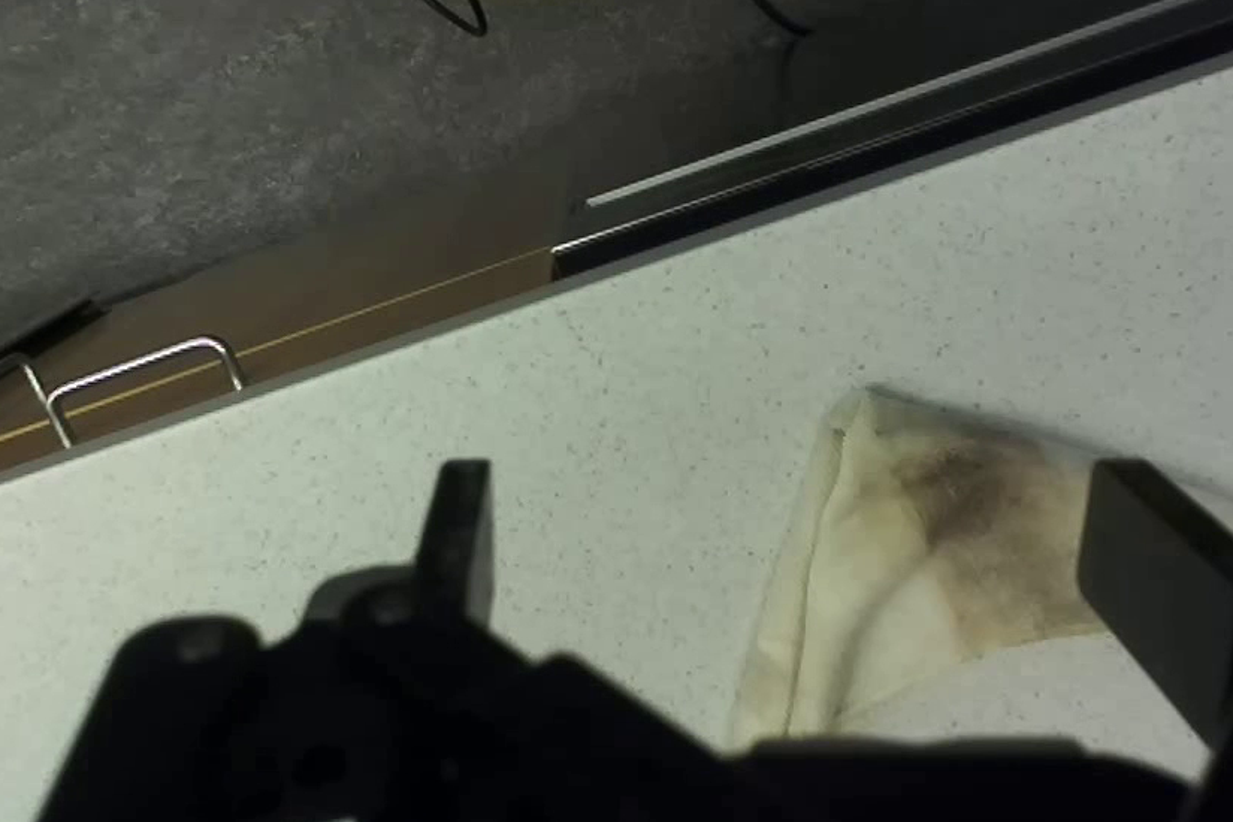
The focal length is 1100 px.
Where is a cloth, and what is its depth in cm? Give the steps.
Pixel: (921, 582)
Edge pixels: (778, 559), (1051, 638)
Size in pixels = √((1051 - 778)² + (638 - 559)²) = 284 px
True size ≈ 11.7 cm
Distance from the camera = focal length × true size / size in pixels = 1100 × 11.7 / 284 = 45.3 cm
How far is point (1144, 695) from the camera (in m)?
0.50
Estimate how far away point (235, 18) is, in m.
1.33
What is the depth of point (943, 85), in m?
0.55
